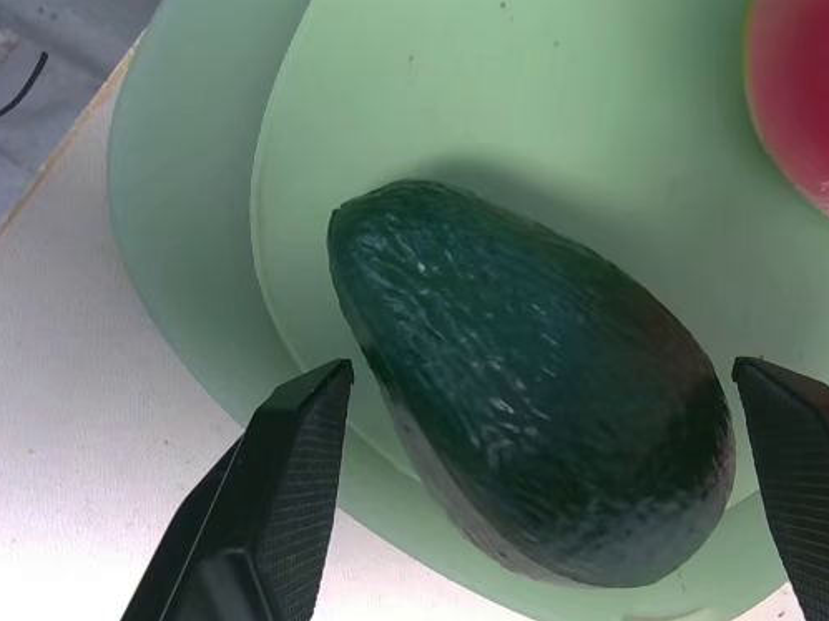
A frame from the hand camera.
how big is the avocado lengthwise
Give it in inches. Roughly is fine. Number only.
3

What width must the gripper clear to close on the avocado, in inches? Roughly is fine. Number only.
2

